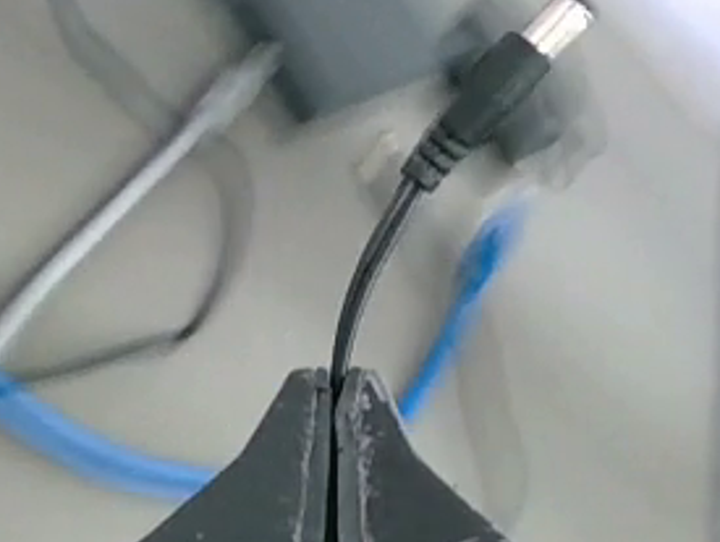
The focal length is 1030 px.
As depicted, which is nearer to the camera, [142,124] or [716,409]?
[142,124]

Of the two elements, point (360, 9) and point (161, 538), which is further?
point (360, 9)

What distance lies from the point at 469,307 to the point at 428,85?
0.096 m

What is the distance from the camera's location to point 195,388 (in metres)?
0.318

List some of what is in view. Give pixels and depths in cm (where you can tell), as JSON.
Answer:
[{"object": "plug", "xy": [511, 74], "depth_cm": 14.3}, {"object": "thin black cord", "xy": [365, 276]}]

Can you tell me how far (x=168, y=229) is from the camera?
1.097ft

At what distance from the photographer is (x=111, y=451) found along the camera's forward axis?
0.285 metres

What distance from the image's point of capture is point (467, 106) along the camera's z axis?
0.146 meters

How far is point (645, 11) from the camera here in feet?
2.247

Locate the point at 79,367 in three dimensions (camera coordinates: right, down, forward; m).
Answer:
(-0.081, 0.028, 0.293)

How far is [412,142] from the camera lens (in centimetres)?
44.5

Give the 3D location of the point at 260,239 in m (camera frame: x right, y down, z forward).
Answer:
(-0.035, -0.011, 0.361)

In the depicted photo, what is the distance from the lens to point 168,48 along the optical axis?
36.4 cm

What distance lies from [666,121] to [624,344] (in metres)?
0.197

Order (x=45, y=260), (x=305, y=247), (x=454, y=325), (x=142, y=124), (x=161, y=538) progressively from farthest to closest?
(x=454, y=325)
(x=305, y=247)
(x=142, y=124)
(x=45, y=260)
(x=161, y=538)

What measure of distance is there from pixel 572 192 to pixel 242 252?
23.0cm

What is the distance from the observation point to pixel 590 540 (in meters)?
0.428

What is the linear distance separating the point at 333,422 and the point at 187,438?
197 mm
